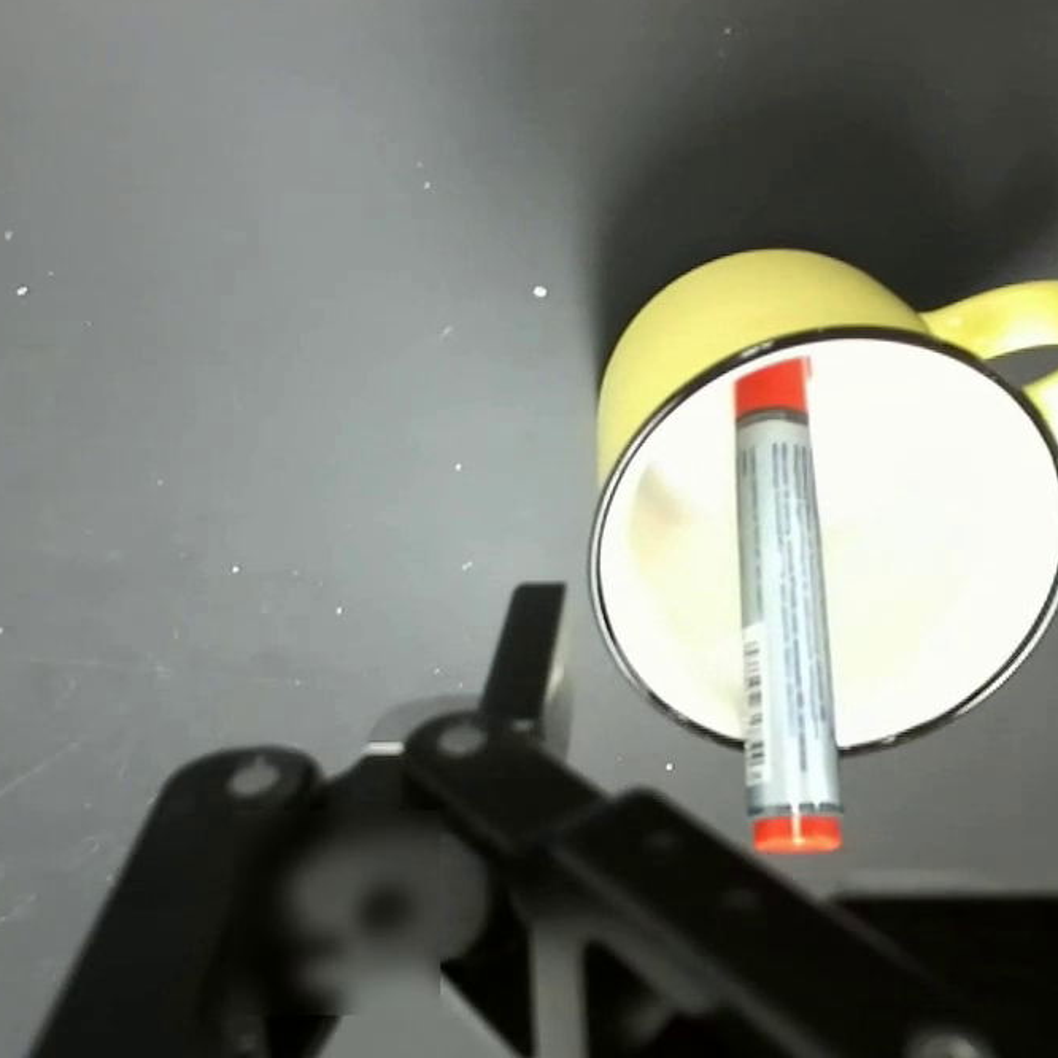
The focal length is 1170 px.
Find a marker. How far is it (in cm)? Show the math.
Pixel: (783, 598)
Edges: (740, 612), (825, 606)
Apparent span = sqrt((825 - 740)^2 + (612 - 606)^2) = 85 px
Physical span: about 1.8 cm
Depth = focal length * physical span / apparent span = 1170 * 1.8 / 85 = 24.8 cm
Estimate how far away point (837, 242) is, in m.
0.291
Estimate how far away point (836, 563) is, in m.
0.270
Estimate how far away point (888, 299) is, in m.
0.262
